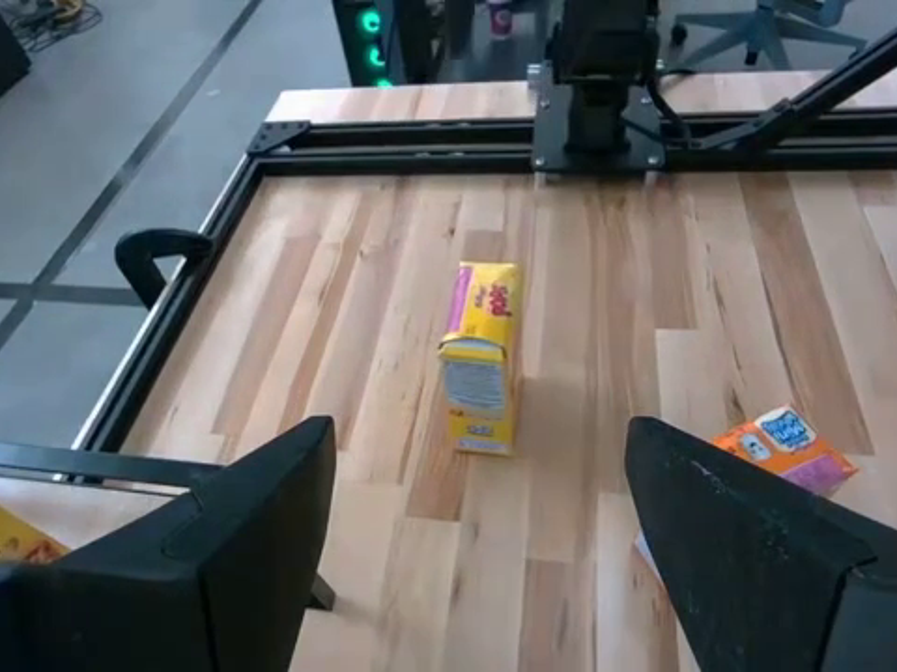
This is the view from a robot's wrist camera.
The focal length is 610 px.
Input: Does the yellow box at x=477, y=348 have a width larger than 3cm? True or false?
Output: true
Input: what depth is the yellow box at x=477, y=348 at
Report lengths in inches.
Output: 13.3in
